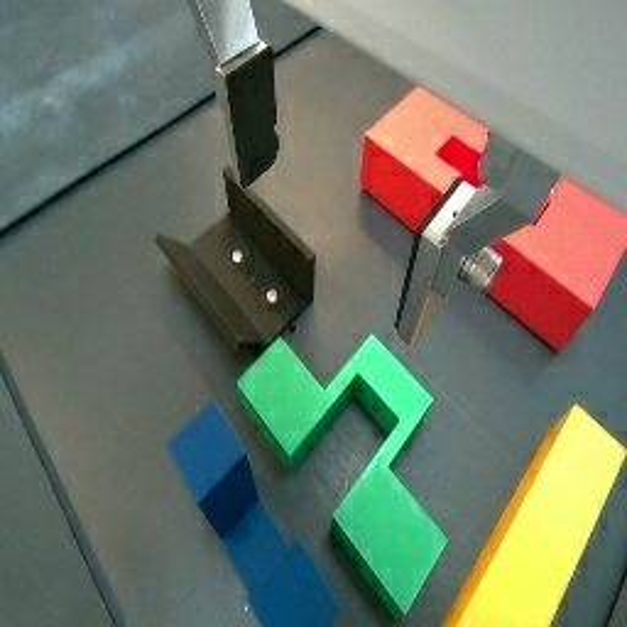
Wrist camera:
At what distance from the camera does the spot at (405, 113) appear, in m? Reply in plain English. The spot at (405, 113) lies at roughly 0.397 m from the camera.
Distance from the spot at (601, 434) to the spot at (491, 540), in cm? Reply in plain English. A straight line from the spot at (491, 540) to the spot at (601, 434) would be 9.5 cm long.
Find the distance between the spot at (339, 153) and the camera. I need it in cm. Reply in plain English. The spot at (339, 153) is at a depth of 45.1 cm.
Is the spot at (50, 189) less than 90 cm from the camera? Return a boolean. true
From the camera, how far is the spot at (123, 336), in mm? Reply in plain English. In this image, the depth of the spot at (123, 336) is roughly 341 mm.
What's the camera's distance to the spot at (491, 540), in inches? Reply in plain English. Relative to the camera, the spot at (491, 540) sits at a depth of 10.4 in.
